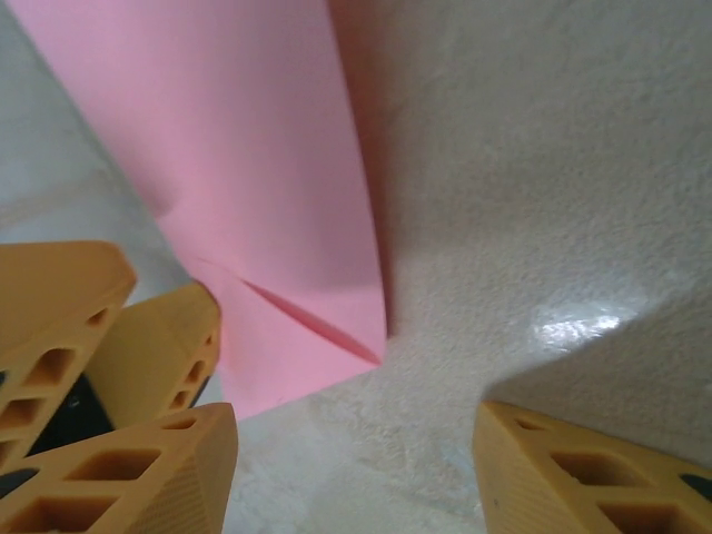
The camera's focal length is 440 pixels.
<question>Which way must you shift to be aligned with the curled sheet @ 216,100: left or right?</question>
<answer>Left</answer>
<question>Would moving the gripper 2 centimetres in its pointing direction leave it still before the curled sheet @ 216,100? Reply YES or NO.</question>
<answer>YES</answer>
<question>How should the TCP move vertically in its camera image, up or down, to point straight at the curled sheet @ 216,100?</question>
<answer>Up</answer>
